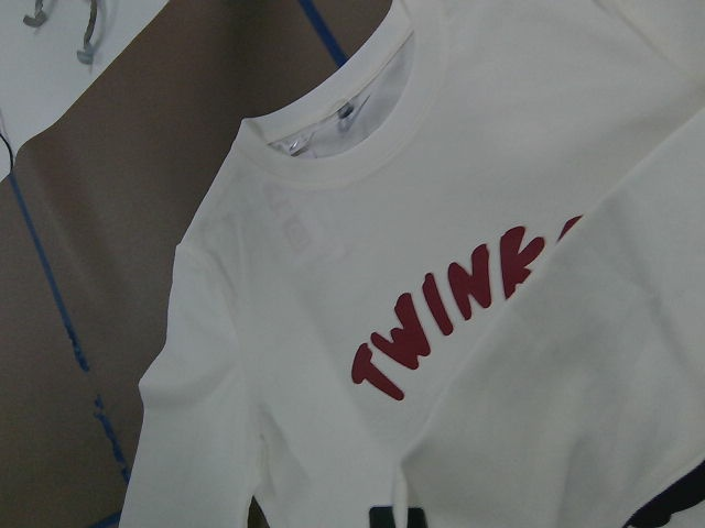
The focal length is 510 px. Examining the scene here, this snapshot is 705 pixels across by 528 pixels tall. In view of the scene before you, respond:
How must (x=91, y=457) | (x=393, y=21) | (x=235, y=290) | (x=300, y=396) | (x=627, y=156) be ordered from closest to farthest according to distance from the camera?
(x=627, y=156), (x=393, y=21), (x=300, y=396), (x=235, y=290), (x=91, y=457)

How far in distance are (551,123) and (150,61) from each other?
1.245 ft

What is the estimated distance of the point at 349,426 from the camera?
397mm

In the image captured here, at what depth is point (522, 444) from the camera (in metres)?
0.219

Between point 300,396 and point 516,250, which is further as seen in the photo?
point 300,396

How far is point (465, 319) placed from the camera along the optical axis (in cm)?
36.0

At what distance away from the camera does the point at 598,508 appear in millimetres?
239

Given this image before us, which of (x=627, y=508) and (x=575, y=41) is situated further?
(x=575, y=41)

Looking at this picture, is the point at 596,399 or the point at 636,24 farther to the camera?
the point at 636,24

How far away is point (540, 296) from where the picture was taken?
227 mm

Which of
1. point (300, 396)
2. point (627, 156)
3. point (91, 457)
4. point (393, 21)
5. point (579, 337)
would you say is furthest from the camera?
point (91, 457)

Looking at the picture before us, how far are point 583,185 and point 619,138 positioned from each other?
3.6 centimetres

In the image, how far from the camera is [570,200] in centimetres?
33.3

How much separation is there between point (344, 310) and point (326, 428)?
9.5 cm

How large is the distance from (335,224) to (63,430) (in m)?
0.386

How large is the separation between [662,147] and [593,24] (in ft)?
0.457

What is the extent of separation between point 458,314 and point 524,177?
4.12 inches

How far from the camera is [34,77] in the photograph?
0.732 meters

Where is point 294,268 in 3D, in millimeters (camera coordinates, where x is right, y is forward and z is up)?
(-49, 422, -5)

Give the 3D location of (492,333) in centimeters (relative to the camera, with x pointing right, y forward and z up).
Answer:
(5.9, 21.6, -3.0)

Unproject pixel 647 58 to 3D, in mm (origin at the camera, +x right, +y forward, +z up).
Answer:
(183, 317, 128)

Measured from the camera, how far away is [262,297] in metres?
0.435

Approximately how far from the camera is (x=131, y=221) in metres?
0.504
